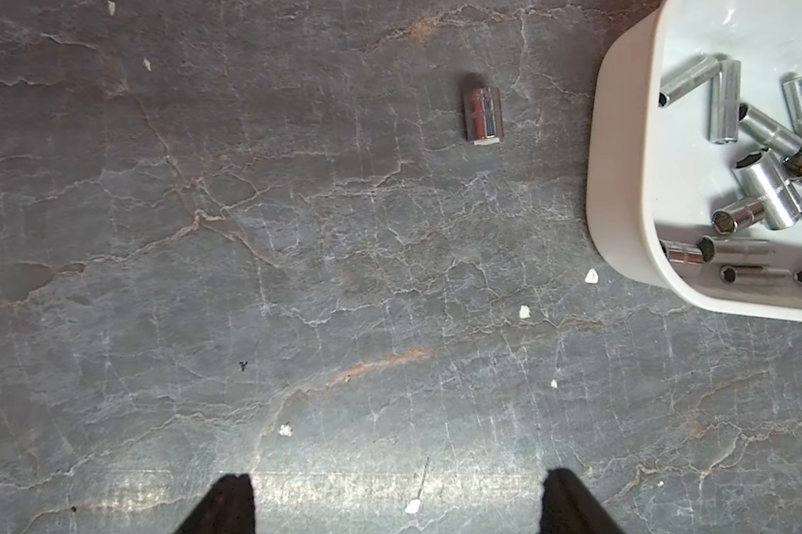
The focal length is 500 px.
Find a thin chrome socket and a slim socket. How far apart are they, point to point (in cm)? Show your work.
Thin chrome socket: pixel (760, 125), depth: about 31.3 cm
Slim socket: pixel (731, 70), depth: about 31.1 cm
Offset across the image: about 3.8 cm
Depth offset = 31.3 - 31.1 = 0.2 cm
Total distance = sqrt(offset across the image^2 + depth offset^2) = sqrt(3.8^2 + 0.2^2) = 3.8 cm
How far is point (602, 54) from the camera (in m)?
0.30
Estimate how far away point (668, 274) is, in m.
0.23
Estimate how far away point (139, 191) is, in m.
0.24
